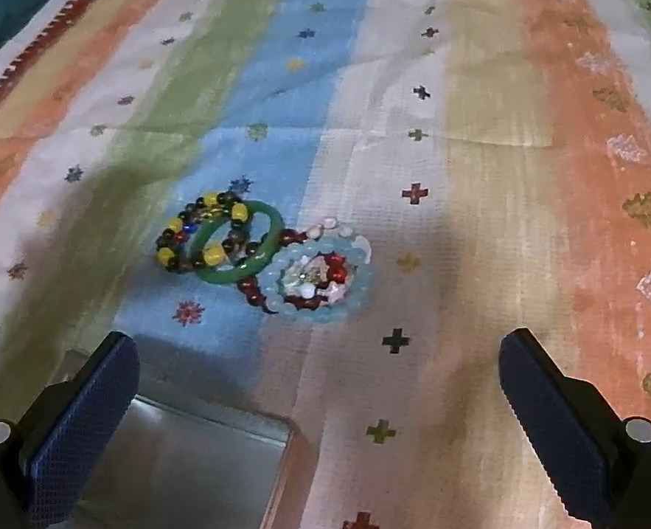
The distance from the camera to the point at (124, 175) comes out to 15.3 inches.
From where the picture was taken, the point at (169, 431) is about 10.2 inches away.
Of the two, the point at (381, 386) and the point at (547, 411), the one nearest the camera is the point at (547, 411).
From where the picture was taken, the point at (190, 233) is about 13.4 inches away.
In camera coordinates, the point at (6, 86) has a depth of 21.6 inches.
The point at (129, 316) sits 12.1 inches from the camera.
